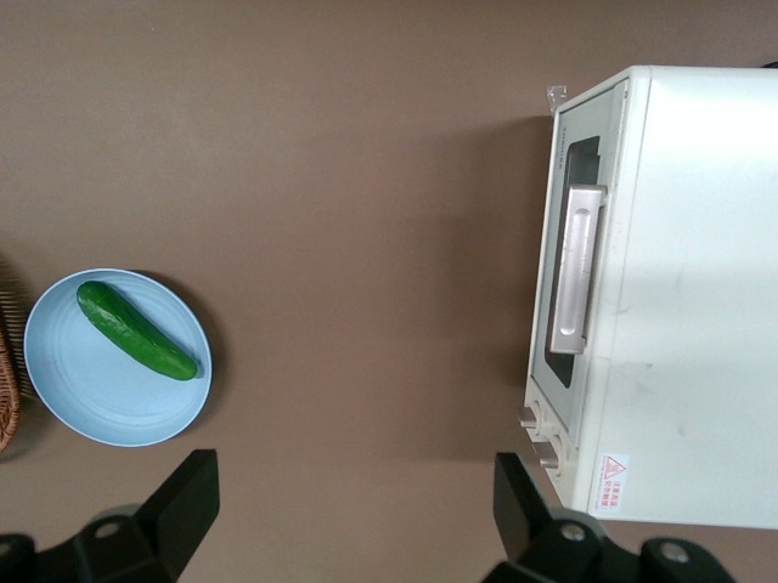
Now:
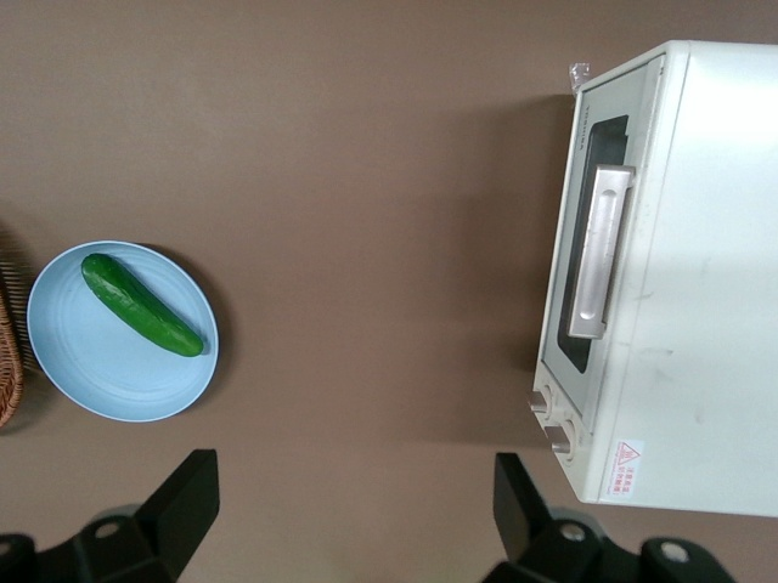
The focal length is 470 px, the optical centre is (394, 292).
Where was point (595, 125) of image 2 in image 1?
[571, 145]
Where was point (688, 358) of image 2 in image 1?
[668, 371]
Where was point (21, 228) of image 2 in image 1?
[18, 258]
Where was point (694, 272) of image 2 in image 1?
[669, 286]
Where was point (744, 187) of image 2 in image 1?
[712, 203]
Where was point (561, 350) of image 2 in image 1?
[548, 365]
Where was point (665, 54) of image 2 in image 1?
[628, 78]
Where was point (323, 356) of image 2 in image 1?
[316, 377]
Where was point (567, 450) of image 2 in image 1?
[555, 465]
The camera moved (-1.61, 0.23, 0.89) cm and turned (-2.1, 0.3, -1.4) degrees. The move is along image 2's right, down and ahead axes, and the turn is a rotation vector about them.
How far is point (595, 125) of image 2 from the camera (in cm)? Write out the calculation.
Match in image 1: (571, 145)
Lens distortion: small
With the camera's turn undone = (571, 145) rotated by (2.1, -0.3, 1.4) degrees = (574, 131)
Disparity in x = 574 − 595 = -21 px
Pixels from centre = 574 − 394 = 180 px
Depth = (focal length × move right − pixels from centre × move ahead) ÷ disparity = (470 × (-1.61) − 180 × 0.89) ÷ (-21) = (-756.7 − 160.2) ÷ (-21) = -916.9 ÷ (-21) = 43.7 cm
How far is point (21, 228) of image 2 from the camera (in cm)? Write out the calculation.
Match in image 1: (18, 258)
Lens distortion: small
With the camera's turn undone = (18, 258) rotated by (2.1, -0.3, 1.4) degrees = (14, 231)
Disparity in x = 14 − 21 = -7 px, too small to triangulate
Depth ≈ 54.0 cm
